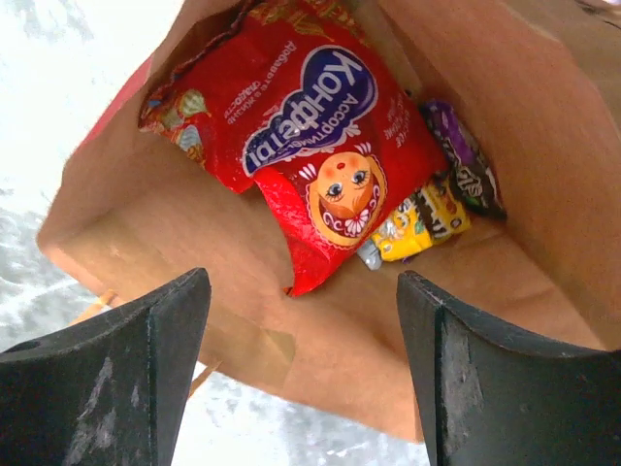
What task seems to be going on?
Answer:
The gripper seems to be reaching into a paper bag to pick up or drop off wrapped items.
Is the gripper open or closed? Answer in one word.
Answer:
Open
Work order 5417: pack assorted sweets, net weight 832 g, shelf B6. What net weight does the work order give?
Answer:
The work order gives a net weight of 832 g.
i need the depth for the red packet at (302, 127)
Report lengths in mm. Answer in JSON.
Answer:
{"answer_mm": 261}
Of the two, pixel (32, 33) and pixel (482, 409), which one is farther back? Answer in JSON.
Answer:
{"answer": "pixel (32, 33)"}
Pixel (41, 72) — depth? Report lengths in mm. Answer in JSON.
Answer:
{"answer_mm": 289}
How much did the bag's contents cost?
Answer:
The photo doesn't show what the contents cost, so I can't tell.
